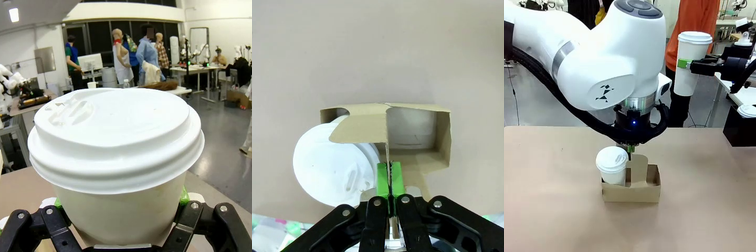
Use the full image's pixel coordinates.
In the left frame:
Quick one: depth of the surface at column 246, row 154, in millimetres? That's 2245mm.
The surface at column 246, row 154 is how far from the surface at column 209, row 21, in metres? roughly 5.574m
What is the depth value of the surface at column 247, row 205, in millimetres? It's roughly 1469mm from the lens.
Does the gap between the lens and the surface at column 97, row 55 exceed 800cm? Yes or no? no
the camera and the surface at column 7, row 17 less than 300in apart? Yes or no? yes
